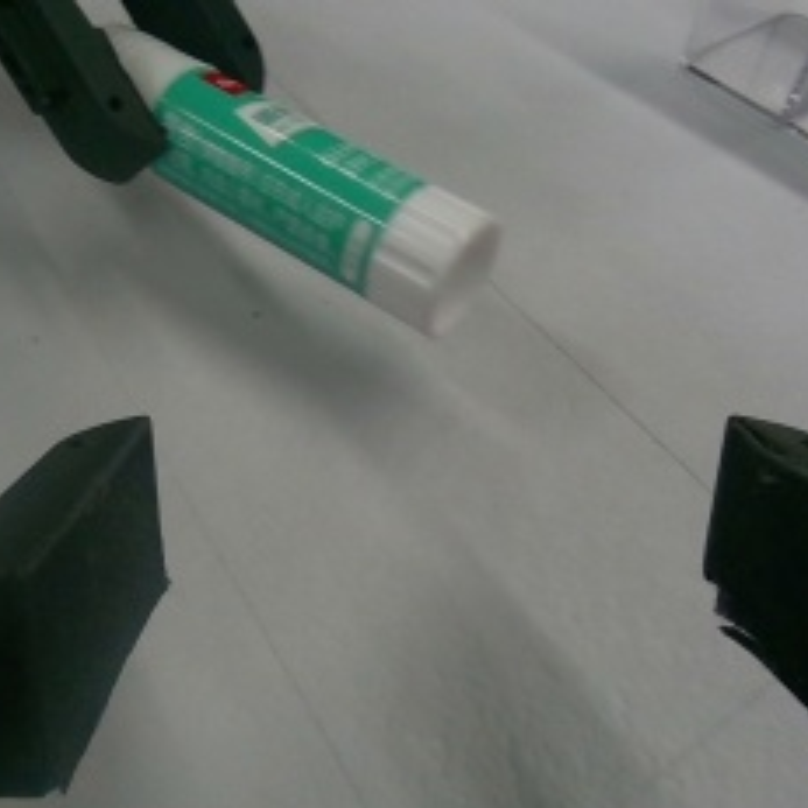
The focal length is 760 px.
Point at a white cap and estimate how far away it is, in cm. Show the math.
Position in the image: (442, 236)
Edge pixels: (404, 321), (465, 199)
Apparent size = √((465 − 404)² + (321 − 199)²) = 136 px
True size ≈ 2.5 cm
Depth = focal length × true size ÷ apparent size = 760 × 2.5 ÷ 136 = 14.0 cm
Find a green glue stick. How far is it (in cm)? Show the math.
Position in the image: (355, 215)
Edge pixels: (156, 114), (480, 286)
Apparent size = √((480 − 156)² + (286 − 114)²) = 367 px
True size ≈ 7.3 cm
Depth = focal length × true size ÷ apparent size = 760 × 7.3 ÷ 367 = 15.1 cm
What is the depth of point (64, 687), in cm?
6.9
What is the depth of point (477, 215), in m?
0.14
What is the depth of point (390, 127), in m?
0.23
